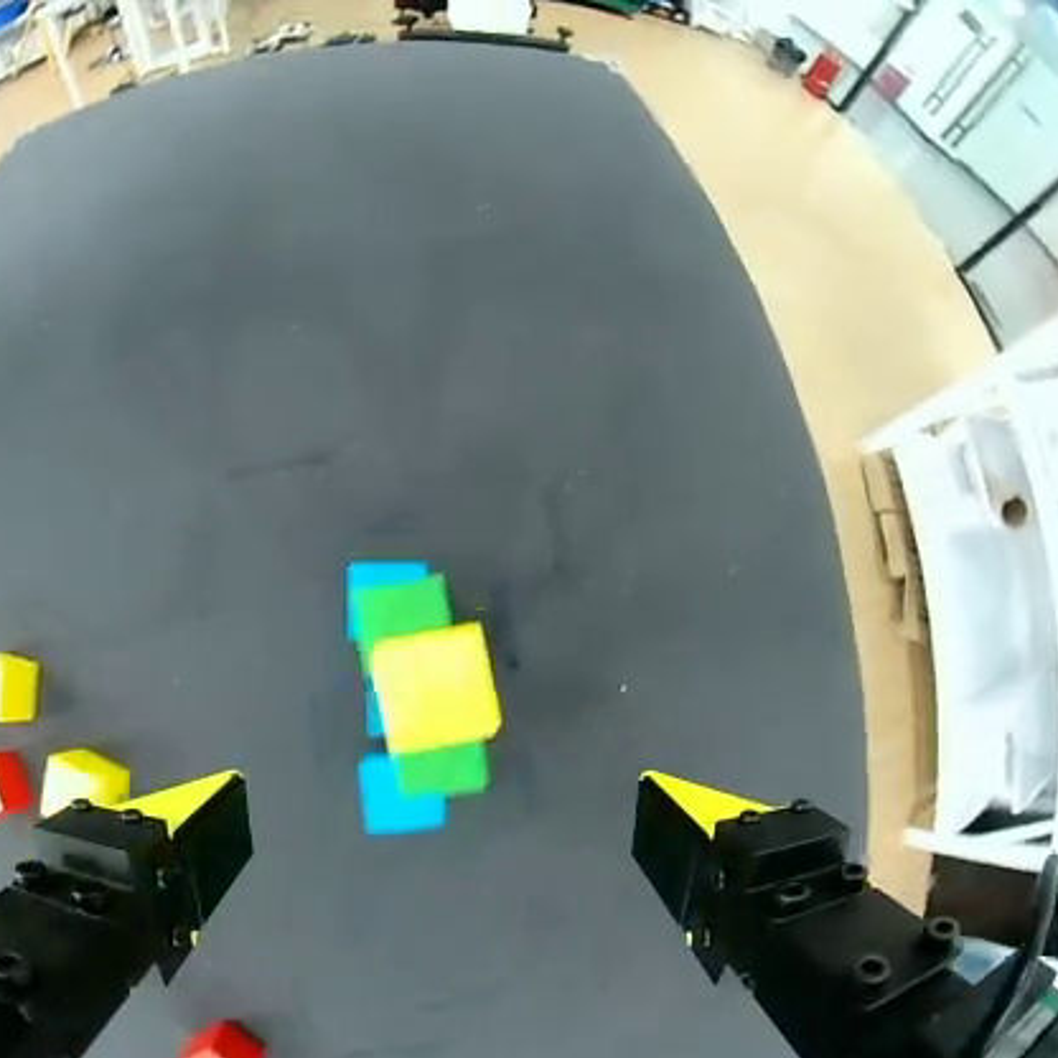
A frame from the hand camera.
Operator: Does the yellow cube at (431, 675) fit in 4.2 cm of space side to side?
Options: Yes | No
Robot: Yes
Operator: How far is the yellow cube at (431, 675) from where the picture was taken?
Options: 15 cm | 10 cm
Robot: 15 cm
